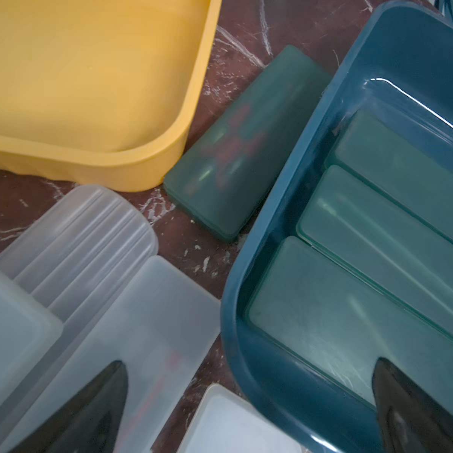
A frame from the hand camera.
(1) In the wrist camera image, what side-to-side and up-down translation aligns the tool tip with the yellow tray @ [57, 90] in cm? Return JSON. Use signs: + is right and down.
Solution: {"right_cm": -16.7, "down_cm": -8.7}
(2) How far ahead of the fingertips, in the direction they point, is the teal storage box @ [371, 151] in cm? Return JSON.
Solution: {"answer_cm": 17.5}
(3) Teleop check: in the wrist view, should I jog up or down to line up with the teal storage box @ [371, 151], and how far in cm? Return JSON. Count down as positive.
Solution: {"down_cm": -3.9}
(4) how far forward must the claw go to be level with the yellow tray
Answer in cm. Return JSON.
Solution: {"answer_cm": 18.4}
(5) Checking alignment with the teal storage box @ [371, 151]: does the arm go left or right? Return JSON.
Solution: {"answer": "right"}
